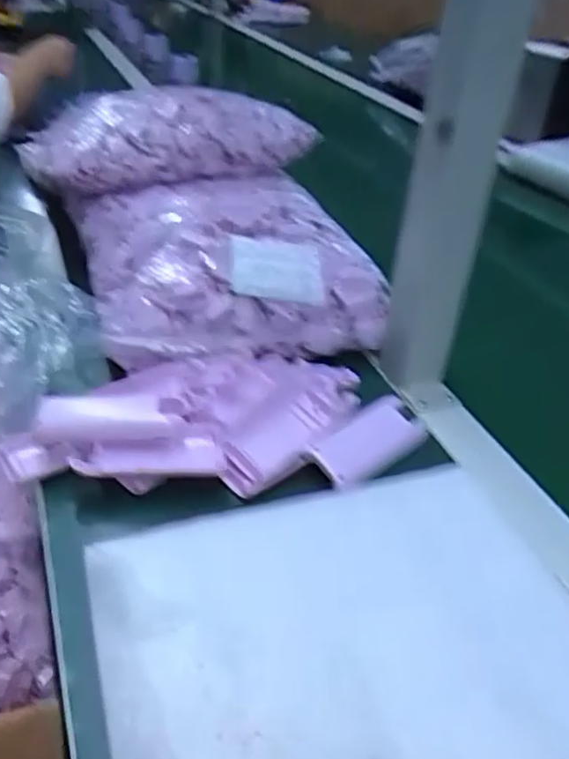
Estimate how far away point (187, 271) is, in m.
0.610
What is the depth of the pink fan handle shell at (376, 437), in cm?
49.7
